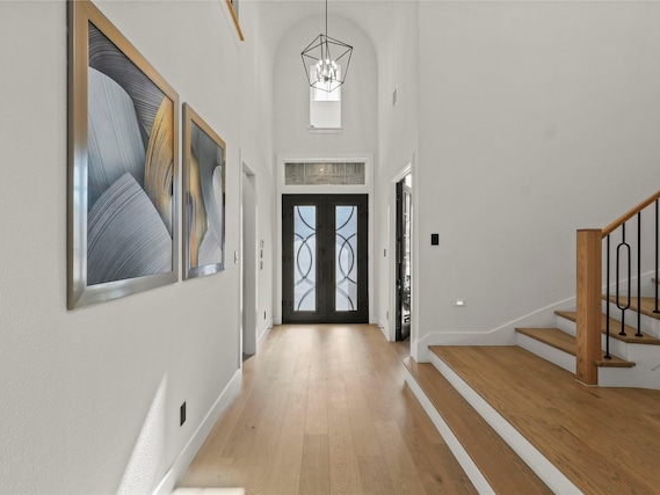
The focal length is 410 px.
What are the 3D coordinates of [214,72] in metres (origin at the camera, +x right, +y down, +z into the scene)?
(-0.82, -1.24, 2.88)

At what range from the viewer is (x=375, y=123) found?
6.57m

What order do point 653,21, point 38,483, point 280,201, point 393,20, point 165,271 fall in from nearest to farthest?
point 38,483 → point 165,271 → point 653,21 → point 393,20 → point 280,201

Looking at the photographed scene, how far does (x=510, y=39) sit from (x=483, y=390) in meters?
3.32

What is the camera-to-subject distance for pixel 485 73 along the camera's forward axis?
3989mm

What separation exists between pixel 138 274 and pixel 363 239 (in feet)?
16.7

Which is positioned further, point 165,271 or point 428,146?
point 428,146

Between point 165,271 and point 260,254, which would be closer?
point 165,271

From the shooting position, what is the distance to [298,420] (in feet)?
9.61

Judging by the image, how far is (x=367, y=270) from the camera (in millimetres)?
6534

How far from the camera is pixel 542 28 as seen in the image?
396 cm

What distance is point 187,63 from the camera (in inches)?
91.6

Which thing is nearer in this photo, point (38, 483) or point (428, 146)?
point (38, 483)

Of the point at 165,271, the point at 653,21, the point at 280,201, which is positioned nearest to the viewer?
the point at 165,271

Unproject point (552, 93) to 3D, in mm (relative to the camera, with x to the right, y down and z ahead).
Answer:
(2167, -1500, 3957)

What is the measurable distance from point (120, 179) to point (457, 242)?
323 centimetres

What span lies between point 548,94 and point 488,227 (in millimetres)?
1413

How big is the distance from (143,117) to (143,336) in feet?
3.03

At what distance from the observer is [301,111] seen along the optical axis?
656 cm

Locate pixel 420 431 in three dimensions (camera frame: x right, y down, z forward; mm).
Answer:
(611, 1245, 2741)

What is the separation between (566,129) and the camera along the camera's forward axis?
12.9ft

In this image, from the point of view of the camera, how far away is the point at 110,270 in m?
1.42

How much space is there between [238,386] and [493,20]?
13.8 ft
